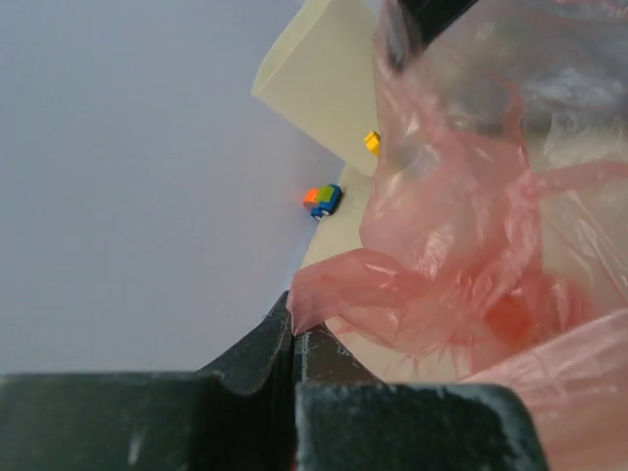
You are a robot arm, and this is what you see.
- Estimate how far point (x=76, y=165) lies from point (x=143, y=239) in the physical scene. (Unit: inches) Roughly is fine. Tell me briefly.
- A string stretched from point (x=143, y=239) to point (x=76, y=165) would measure 6 in.
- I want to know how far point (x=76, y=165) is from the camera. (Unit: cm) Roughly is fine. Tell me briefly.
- The range from the camera to point (x=76, y=165) is 61 cm.
